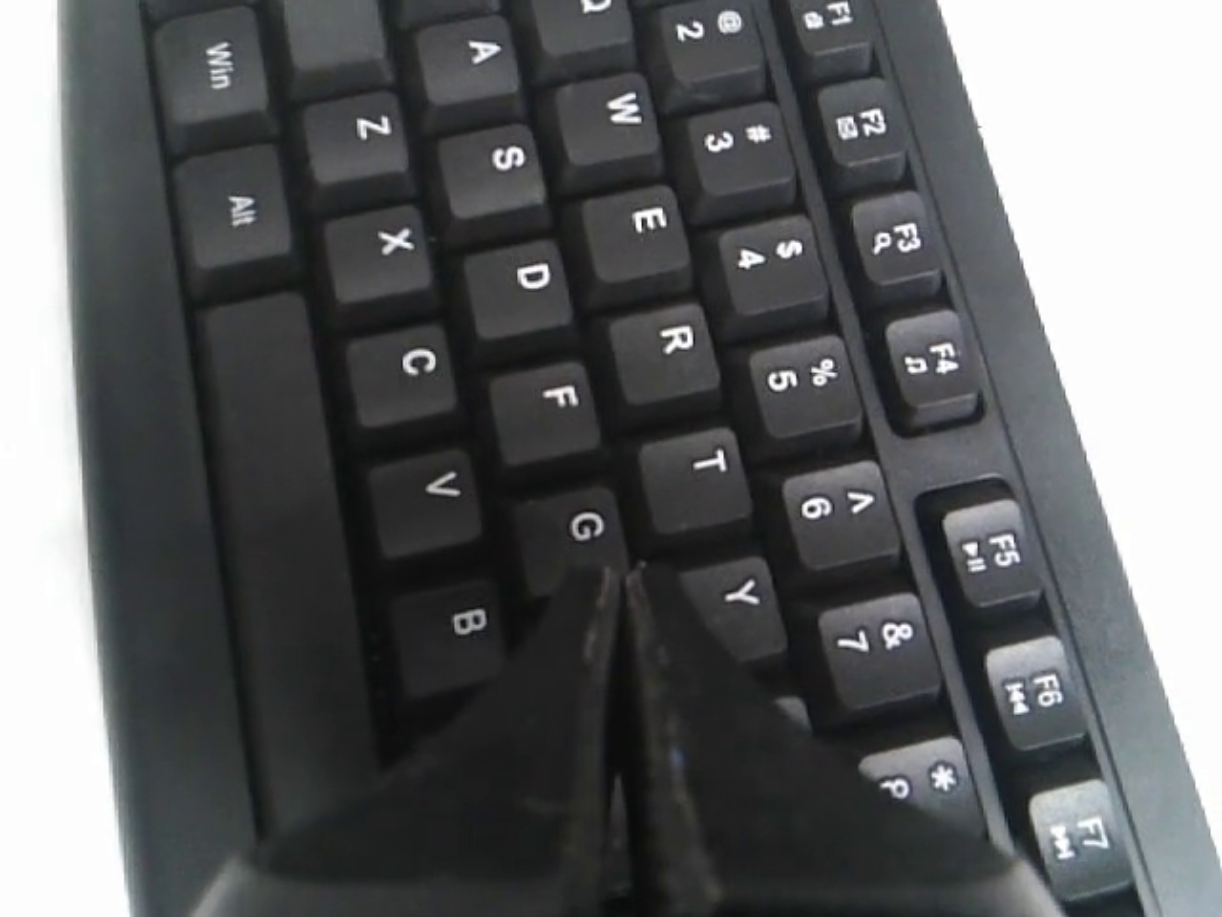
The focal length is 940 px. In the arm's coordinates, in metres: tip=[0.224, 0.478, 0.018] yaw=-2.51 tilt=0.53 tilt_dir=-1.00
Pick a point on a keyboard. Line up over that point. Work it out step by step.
Keyboard: at (472, 300)
Spot straight below the gripper: (618, 678)
Error right in the image ≈ -0.022 m
Error up in the image ≈ 0.052 m
Image right, in the arm's axes = (cos(yaw), sin(yaw)) = (cos(-2.51), sin(-2.51)) = (-0.807, -0.590)
Image up, in the arm's axes = (-sin(yaw), cos(yaw)) = (0.590, -0.807)
Move = error right * image right + error up * image up = -0.022 * (-0.807, -0.590) + 0.052 * (0.590, -0.807) = (0.048, -0.029) m
Goal = tip + move = (0.224, 0.478) + (0.048, -0.029) = (0.272, 0.449) m
Length of the move = sqrt(0.048^2 + (-0.029)^2) = 0.056 m
Lined up already (within 0.02 m)? 0.056 >= 0.02, so no
